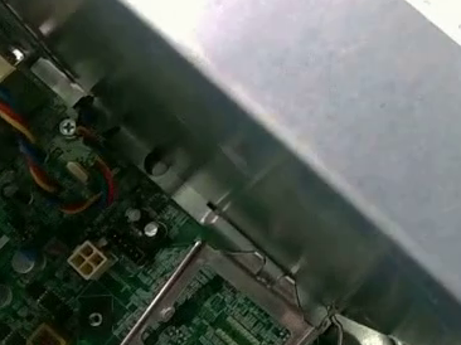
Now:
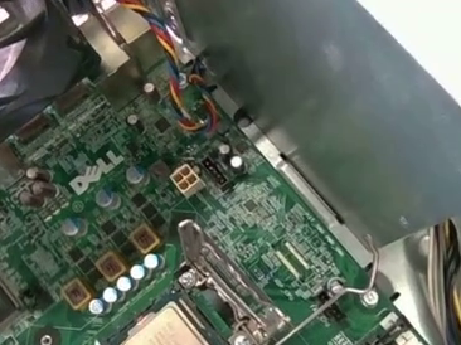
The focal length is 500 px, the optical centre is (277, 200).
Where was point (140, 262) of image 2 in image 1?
out of view
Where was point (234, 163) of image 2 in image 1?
[149, 230]
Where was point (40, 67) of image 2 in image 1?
out of view
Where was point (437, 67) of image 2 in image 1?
[418, 239]
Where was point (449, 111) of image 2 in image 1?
[443, 301]
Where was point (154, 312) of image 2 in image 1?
out of view
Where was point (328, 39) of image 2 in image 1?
[221, 140]
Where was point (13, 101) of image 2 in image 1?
out of view
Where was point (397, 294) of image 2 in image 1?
out of view
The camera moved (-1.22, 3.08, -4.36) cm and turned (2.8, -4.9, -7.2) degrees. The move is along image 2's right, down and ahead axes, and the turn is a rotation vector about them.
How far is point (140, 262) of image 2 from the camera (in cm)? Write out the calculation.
Same point in image 1: out of view, so can't triangulate
Depth by eye ≈ 22.0 cm
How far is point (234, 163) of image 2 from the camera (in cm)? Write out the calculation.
Same point in image 1: (149, 230)
Lens distortion: small
Without the rotation = (149, 230) rotated by (-2.8, 4.9, 7.2) degrees = (189, 240)
Shift in y = 240 − 163 = 77 px
Pixels from centre = 240 − 200 = 40 px
Depth = (focal length × move down − pixels from centre × move ahead) ÷ shift = (500 × 3.08 − 40 × (-4.36)) ÷ 77 = (1540 − (-174.4)) ÷ 77 = 1714.4 ÷ 77 = 22.3 cm
